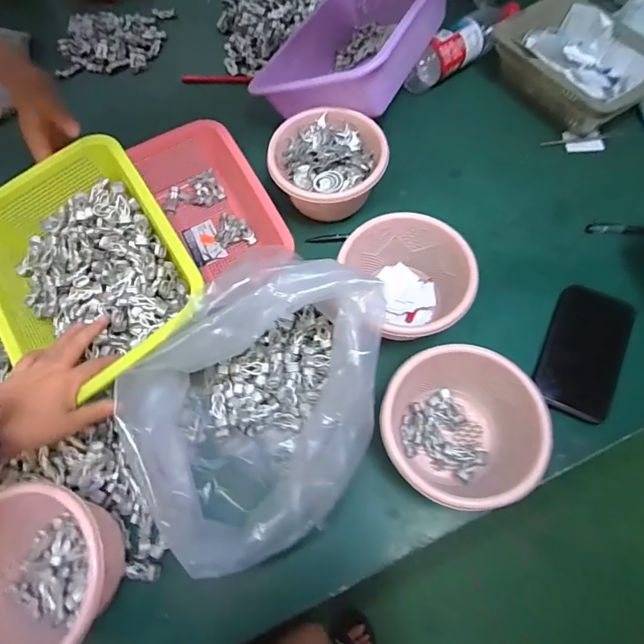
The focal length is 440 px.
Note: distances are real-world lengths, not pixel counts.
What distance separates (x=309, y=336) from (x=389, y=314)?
110 millimetres

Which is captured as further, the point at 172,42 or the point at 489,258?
the point at 172,42

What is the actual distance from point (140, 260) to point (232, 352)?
14.3cm

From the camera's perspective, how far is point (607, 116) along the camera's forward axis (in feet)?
1.933

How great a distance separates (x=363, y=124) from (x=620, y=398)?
0.449 meters

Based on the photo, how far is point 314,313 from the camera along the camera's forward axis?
49.9 cm

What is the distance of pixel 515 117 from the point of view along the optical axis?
655 millimetres

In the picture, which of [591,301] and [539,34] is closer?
[591,301]

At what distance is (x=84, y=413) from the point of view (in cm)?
39.8

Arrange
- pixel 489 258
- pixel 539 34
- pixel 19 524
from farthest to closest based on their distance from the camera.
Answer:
pixel 539 34, pixel 489 258, pixel 19 524

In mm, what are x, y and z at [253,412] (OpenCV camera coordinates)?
(-70, 93, 447)

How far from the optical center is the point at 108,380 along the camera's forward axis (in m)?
0.396

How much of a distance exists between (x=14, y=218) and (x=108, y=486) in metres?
0.312

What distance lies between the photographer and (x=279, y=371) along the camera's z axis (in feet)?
1.517

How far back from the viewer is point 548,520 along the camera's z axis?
1110mm

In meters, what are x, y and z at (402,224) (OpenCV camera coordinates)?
(0.093, -0.113, 0.504)

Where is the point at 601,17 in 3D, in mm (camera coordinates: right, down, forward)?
(403, -439, 632)

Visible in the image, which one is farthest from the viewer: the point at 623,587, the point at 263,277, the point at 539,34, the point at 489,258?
the point at 623,587

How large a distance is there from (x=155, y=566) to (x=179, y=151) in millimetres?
527

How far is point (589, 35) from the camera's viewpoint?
2.120 feet

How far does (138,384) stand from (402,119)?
1.748 ft

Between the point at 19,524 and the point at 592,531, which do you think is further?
the point at 592,531

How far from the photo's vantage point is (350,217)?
1.969 ft
